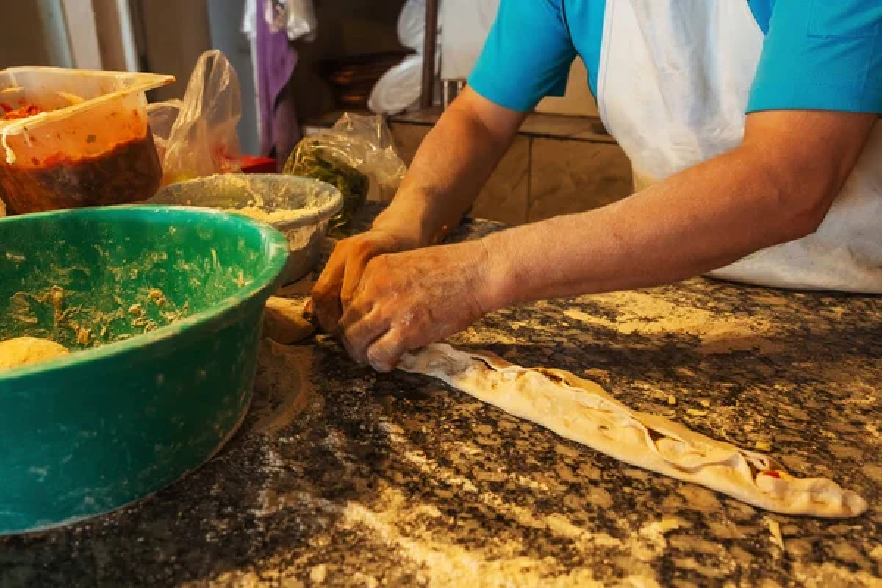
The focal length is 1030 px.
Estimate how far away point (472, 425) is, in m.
0.82
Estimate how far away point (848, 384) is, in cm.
88.1
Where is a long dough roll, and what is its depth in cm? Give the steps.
Location: (632, 432)
Endpoints: (416, 353), (862, 512)
Size in the image = √((862 − 416)² + (512 − 353)²) = 473 px
True size ≈ 36.0 cm
Depth = focal length × true size ÷ size in the image = 1030 × 36.0 ÷ 473 = 78.4 cm
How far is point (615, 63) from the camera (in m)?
1.09
